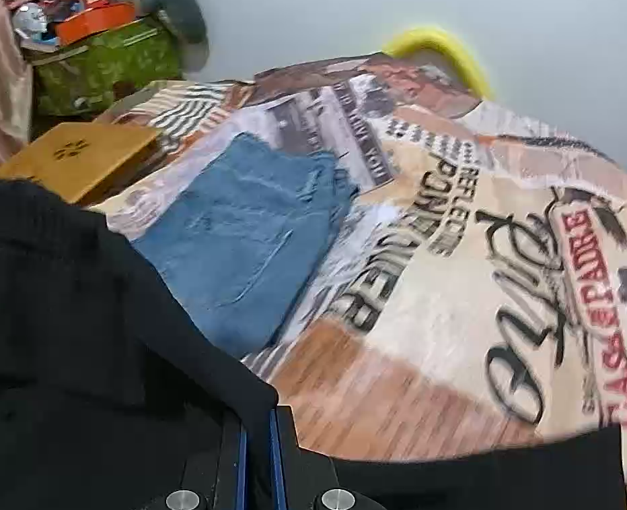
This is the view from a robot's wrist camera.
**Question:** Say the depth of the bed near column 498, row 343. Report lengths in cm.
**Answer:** It's about 28 cm away.

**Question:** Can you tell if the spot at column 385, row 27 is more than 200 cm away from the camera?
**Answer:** No

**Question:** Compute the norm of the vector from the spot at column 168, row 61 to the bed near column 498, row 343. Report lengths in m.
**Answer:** Just about 1.66 m.

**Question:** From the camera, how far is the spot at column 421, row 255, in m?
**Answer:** About 0.34 m from the camera.

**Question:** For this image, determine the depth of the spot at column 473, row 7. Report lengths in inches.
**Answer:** Roughly 43 in from the viewpoint.

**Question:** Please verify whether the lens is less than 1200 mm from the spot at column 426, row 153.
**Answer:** Yes

